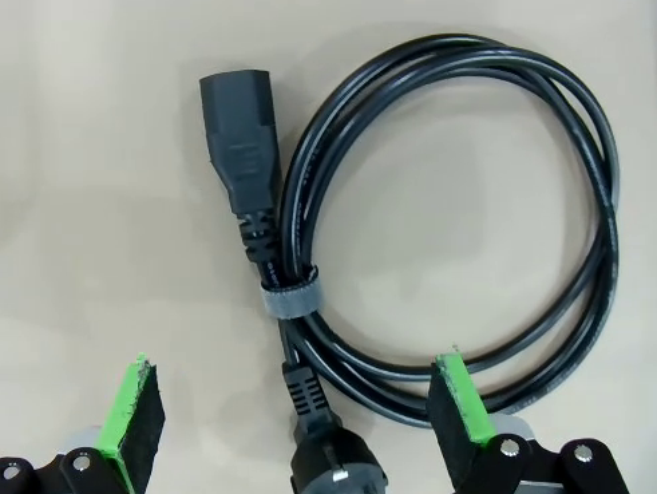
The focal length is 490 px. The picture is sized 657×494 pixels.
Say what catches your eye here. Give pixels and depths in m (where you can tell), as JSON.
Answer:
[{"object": "worktop", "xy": [30, 181], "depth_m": 0.150}, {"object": "coiled black cable", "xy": [605, 220]}]

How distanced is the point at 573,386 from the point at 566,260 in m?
0.071

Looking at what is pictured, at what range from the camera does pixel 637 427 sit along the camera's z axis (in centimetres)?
24.4

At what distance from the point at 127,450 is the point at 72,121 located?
0.111 metres

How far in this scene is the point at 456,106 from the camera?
0.171 meters

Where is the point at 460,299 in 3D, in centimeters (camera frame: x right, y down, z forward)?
(5.4, 2.1, 19.2)

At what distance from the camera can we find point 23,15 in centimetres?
13.4

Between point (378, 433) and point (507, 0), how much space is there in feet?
0.615

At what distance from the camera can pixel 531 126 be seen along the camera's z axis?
0.586ft

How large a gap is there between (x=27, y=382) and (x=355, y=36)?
0.186 m

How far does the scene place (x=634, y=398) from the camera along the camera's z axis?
0.772 ft

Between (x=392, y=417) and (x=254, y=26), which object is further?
(x=392, y=417)

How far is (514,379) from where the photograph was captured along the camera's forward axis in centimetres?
21.0

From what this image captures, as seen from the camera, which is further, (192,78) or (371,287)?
(371,287)

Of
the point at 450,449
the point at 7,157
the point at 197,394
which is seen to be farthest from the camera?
the point at 197,394

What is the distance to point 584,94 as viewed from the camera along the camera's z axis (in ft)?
0.534

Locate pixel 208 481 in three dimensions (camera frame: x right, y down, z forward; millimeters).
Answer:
(-52, 105, 195)

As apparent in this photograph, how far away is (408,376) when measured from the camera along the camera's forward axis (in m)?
0.189
